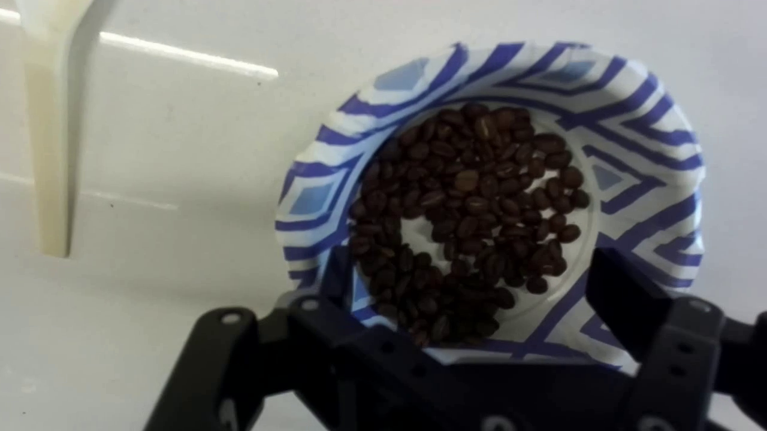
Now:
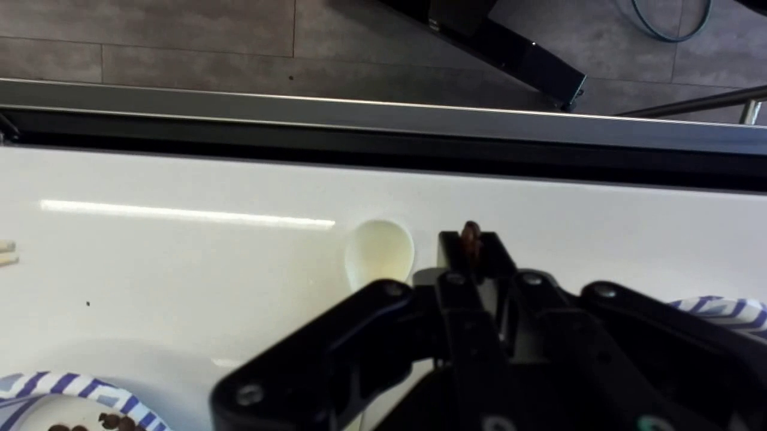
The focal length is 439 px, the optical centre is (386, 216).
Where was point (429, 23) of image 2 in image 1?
out of view
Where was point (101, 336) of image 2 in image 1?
out of view
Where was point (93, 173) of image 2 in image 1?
out of view
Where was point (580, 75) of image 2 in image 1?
out of view
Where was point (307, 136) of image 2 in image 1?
out of view
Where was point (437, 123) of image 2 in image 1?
out of view
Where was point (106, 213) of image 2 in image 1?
out of view
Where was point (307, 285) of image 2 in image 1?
out of view
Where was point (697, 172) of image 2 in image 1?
out of view
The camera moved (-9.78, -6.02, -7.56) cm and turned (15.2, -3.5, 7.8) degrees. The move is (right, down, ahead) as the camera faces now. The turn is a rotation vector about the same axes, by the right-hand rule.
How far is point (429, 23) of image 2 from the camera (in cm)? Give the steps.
In image 1: out of view, so can't triangulate
Depth ≈ 92.0 cm
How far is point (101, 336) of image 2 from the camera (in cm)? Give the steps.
In image 1: out of view, so can't triangulate
Depth ≈ 25.2 cm
